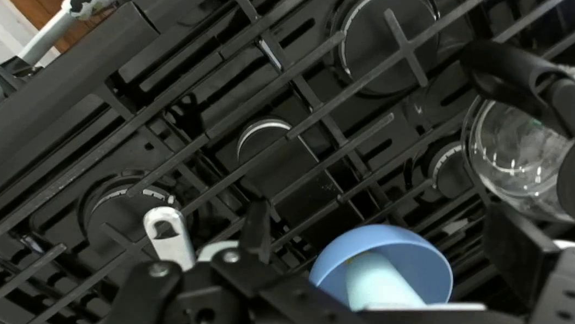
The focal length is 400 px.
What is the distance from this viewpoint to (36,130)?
1.219 ft

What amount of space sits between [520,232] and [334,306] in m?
0.080

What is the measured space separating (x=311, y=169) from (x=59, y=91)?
247 mm

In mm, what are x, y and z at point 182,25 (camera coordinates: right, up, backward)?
(-93, 122, -365)

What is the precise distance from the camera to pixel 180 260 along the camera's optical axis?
1.059 feet

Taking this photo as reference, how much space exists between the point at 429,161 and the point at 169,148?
0.315 m

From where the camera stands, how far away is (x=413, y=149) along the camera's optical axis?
441mm

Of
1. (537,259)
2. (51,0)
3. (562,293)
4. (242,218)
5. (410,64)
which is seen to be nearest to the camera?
(562,293)

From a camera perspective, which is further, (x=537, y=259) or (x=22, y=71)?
(x=22, y=71)

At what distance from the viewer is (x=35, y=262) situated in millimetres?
420

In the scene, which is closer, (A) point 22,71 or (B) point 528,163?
(B) point 528,163

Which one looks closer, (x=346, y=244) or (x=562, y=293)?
(x=562, y=293)

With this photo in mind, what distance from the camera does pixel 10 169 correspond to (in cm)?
39.9

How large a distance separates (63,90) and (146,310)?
32.8 centimetres

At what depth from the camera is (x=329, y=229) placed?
0.497 meters

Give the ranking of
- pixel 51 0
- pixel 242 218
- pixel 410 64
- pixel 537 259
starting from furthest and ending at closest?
pixel 51 0 → pixel 242 218 → pixel 410 64 → pixel 537 259

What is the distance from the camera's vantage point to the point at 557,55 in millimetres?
440

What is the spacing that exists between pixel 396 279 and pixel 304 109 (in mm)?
202

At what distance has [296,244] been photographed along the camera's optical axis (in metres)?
0.496

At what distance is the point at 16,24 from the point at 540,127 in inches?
49.57

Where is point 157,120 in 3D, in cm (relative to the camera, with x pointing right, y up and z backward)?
(-12.7, 4.0, -40.0)

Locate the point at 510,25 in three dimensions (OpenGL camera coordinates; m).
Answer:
(0.228, 0.139, -0.404)

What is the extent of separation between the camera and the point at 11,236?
0.436 metres
